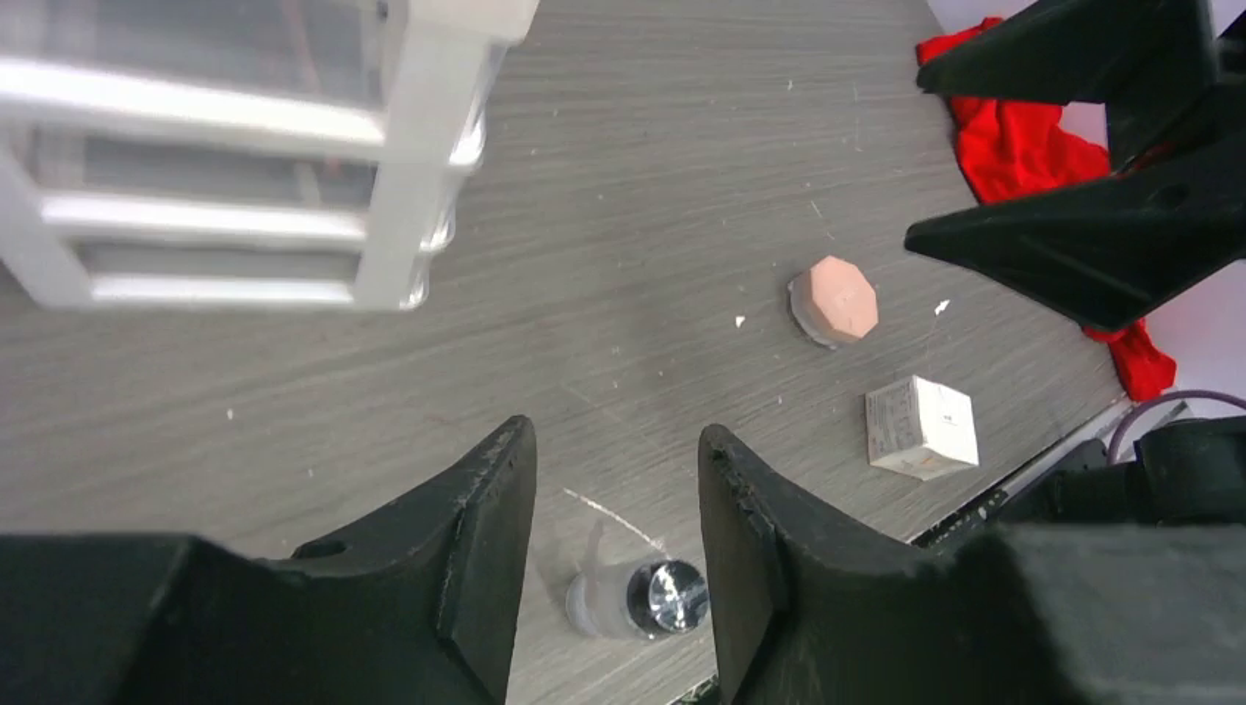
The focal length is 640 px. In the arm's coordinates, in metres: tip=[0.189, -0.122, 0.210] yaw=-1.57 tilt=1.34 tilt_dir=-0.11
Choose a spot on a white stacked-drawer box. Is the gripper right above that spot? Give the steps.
White stacked-drawer box: pixel (244, 143)
Where the gripper would land: (441, 549)
Offset right in the image ≈ -0.104 m
Offset up in the image ≈ 0.105 m
Image right, in the arm's axes = (cos(yaw), sin(yaw)) = (cos(-1.57), sin(-1.57)) = (0.001, -1.000)
Image up, in the arm's axes = (-sin(yaw), cos(yaw)) = (1.000, 0.001)
Move = offset right * image right + offset up * image up = -0.104 * (0.001, -1.000) + 0.105 * (1.000, 0.001) = (0.105, 0.104) m
Target = tip + move = (0.189, -0.122) + (0.105, 0.104) = (0.294, -0.018) m
Distance to move = sqrt(0.105^2 + 0.104^2) = 0.148 m
Lined up (within 0.02 m)? 0.148 >= 0.02, so no
